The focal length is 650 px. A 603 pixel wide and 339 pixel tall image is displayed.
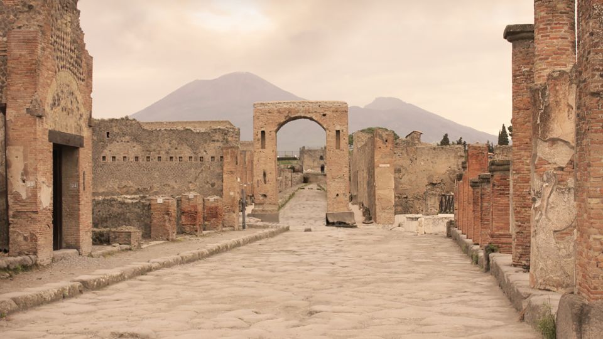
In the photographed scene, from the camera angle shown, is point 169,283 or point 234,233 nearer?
point 169,283

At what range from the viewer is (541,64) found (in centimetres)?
647

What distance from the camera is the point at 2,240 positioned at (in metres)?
8.91

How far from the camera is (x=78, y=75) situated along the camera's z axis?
10.5 meters

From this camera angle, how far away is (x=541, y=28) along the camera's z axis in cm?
653

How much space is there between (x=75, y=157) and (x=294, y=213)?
66.0 feet

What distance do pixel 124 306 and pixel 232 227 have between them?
12116 mm

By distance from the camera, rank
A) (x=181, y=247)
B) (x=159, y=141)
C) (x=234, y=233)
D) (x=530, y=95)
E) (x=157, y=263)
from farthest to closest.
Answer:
(x=159, y=141) > (x=234, y=233) > (x=181, y=247) > (x=157, y=263) > (x=530, y=95)

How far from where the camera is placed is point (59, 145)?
1036 cm

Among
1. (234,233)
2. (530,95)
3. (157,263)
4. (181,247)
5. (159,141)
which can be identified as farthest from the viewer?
(159,141)

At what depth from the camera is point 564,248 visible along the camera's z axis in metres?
5.56

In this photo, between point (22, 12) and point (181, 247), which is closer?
point (22, 12)

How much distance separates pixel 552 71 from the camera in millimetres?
5660

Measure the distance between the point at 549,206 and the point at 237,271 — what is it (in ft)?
15.7

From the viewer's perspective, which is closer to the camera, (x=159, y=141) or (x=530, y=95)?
(x=530, y=95)

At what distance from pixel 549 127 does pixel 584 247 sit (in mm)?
1705

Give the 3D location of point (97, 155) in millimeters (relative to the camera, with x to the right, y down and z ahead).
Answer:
(-7561, -523, 24094)

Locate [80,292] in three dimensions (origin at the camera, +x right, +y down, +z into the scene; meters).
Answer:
(-2.37, 1.32, 7.00)

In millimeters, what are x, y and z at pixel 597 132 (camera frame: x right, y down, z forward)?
(1831, -227, 4027)

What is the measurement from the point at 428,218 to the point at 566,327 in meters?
14.6

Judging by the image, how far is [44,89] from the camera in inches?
358

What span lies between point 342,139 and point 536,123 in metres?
21.2

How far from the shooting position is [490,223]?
909cm
